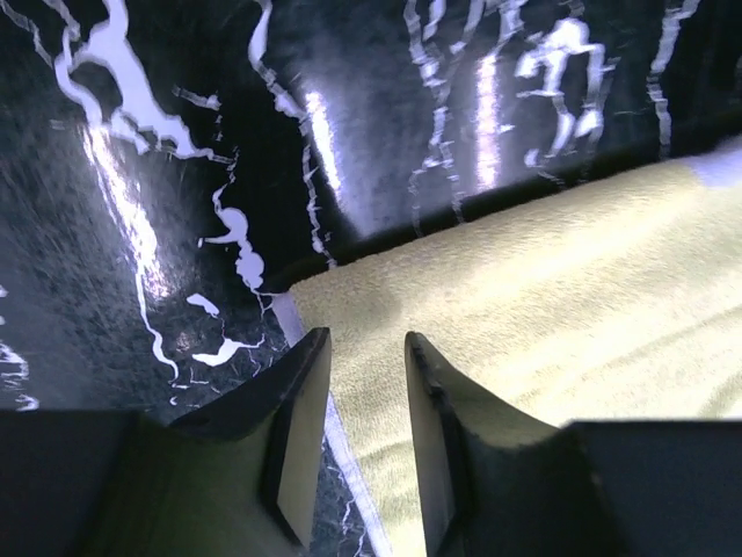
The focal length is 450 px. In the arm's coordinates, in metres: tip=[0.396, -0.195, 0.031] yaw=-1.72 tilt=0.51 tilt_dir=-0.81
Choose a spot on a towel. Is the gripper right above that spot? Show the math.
Towel: pixel (588, 301)
Where the gripper would land: (354, 320)
Offset right in the picture ~ 0.101 m
Offset up in the picture ~ -0.007 m (as if seen from straight overhead; perspective puts the point's pixel above the landing spot)
Picture right, in the arm's axes = (cos(yaw), sin(yaw)) = (cos(-1.72), sin(-1.72)) = (-0.149, -0.989)
Picture up, in the arm's axes = (-sin(yaw), cos(yaw)) = (0.989, -0.149)
Move = offset right * picture right + offset up * picture up = 0.101 * (-0.149, -0.989) + (-0.007) * (0.989, -0.149) = (-0.022, -0.099) m
Target = tip + move = (0.396, -0.195) + (-0.022, -0.099) = (0.374, -0.294) m
Distance to move = sqrt((-0.022)**2 + (-0.099)**2) = 0.101 m
Lined up (within 0.02 m)? 0.101 >= 0.02, so no
